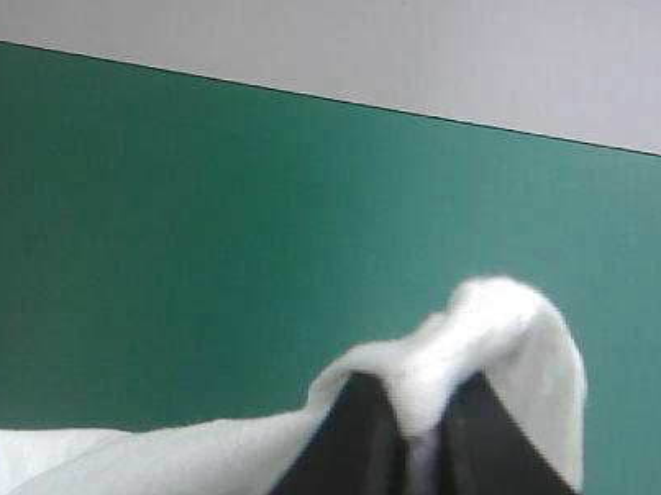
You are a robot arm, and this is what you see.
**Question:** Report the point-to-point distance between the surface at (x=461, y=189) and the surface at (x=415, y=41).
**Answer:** 1286 millimeters

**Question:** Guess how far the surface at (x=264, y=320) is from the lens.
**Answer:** 567 millimeters

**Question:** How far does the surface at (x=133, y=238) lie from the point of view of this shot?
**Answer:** 615 millimeters

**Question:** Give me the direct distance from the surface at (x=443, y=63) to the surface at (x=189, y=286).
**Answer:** 1319 millimeters

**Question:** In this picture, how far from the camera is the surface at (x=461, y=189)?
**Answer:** 623 millimeters

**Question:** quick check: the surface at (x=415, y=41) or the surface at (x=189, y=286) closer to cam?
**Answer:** the surface at (x=189, y=286)

